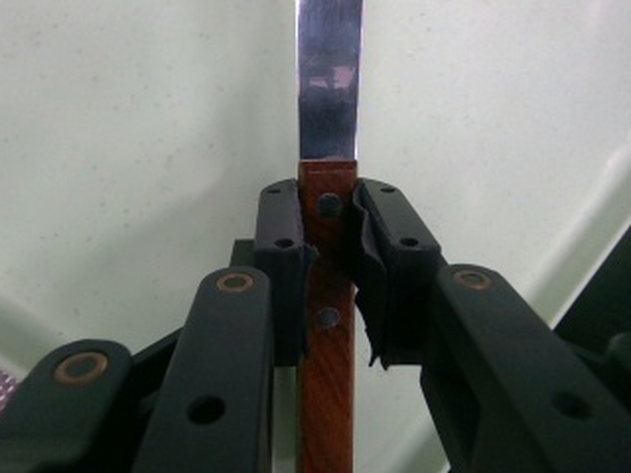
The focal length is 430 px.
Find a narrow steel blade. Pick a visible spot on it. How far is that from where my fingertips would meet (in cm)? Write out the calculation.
Where the fingertips would meet: pixel (336, 244), depth ≈ 11.2 cm
Narrow steel blade: pixel (322, 140), depth ≈ 9.4 cm
Ahead = object depth − fingertip depth = 9.4 − 11.2 = -1.8 cm
Right of the fingertips ≈ -0.5 cm
Down from the fingertips ≈ -2.3 cm
Total distance = √(ahead² + right² + down²) = √((-1.8)² + (-0.5)² + (-2.3)²) = 3.0 cm
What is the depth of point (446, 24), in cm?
13.3
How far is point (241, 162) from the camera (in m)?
0.12
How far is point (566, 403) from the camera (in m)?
0.05
